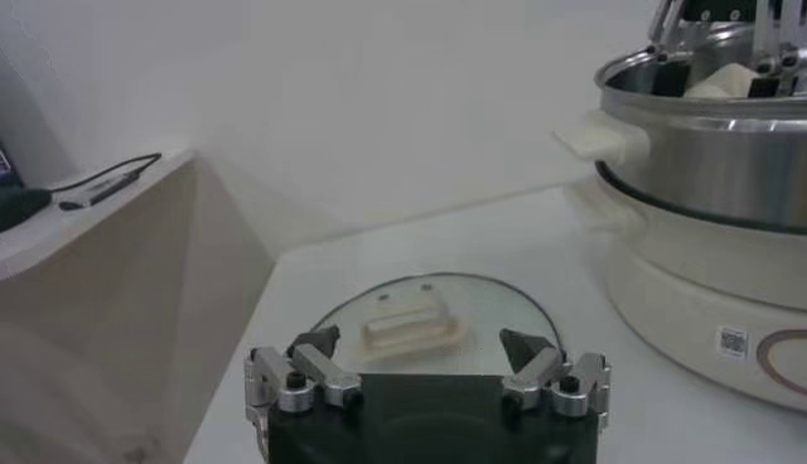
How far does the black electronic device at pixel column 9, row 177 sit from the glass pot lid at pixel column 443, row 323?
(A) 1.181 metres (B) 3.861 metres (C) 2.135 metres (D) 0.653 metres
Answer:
D
